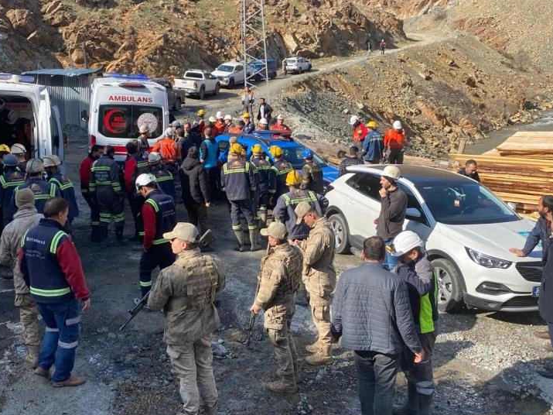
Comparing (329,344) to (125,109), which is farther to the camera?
(125,109)

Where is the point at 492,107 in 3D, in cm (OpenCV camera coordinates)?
(1350, -630, 3849)

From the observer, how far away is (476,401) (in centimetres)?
565

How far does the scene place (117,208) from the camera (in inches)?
369

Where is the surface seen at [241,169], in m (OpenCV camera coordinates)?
(-0.55, -0.59, 9.42)

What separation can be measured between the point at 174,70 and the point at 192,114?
7.69 meters

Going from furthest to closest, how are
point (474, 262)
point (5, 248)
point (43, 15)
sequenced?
point (43, 15) → point (474, 262) → point (5, 248)

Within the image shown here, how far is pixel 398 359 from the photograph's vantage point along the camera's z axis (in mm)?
4705

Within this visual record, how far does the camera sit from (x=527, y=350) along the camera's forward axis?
264 inches

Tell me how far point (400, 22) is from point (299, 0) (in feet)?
34.5

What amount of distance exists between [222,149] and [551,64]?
50932mm

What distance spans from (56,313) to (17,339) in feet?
4.91

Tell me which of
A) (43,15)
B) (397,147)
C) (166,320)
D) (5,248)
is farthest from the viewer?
(43,15)

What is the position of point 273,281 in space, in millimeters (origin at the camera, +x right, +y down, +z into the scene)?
(-30, 644, 5285)

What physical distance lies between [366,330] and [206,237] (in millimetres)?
1462

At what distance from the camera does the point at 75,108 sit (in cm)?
2271

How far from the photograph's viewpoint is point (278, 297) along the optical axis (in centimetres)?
536

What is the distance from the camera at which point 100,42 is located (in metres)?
32.1

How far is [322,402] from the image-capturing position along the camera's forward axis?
5360 millimetres

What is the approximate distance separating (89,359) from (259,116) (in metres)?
13.7

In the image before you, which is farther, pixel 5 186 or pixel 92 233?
pixel 92 233

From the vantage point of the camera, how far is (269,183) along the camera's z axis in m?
10.1

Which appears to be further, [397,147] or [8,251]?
[397,147]
